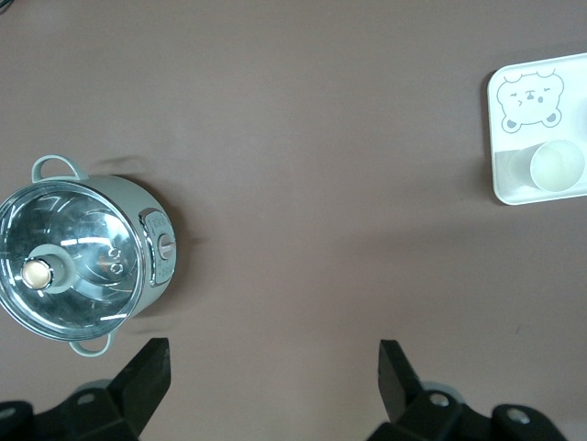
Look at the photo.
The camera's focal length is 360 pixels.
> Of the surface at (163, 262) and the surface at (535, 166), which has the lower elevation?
The surface at (535, 166)
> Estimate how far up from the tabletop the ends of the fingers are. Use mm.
460mm
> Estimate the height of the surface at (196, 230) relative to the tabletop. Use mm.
0mm
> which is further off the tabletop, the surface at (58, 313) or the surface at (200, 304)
The surface at (58, 313)
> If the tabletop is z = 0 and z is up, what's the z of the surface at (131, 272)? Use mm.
117mm
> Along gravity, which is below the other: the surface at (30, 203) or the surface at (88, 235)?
The surface at (88, 235)
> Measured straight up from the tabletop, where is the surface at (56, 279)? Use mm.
173mm
